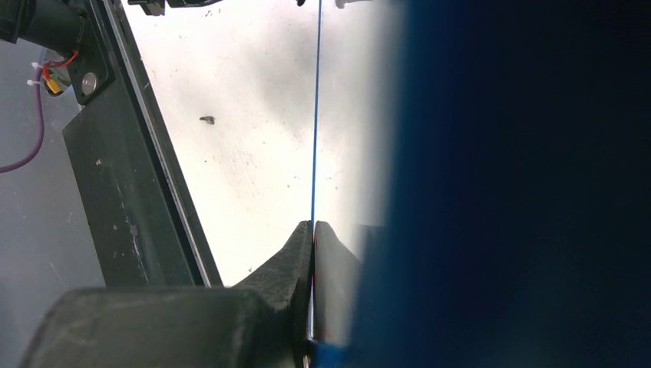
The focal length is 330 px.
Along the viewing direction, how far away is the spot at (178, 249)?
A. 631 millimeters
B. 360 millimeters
B
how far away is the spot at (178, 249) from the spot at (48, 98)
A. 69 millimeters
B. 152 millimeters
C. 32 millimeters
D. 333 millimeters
D
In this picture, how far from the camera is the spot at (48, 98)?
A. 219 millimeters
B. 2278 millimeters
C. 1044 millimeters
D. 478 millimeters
D
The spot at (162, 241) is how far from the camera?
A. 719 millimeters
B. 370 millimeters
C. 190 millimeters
B
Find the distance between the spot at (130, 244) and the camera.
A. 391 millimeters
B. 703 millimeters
A
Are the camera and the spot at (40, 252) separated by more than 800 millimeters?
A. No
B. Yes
A
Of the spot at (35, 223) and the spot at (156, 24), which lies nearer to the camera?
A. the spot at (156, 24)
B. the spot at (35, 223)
A
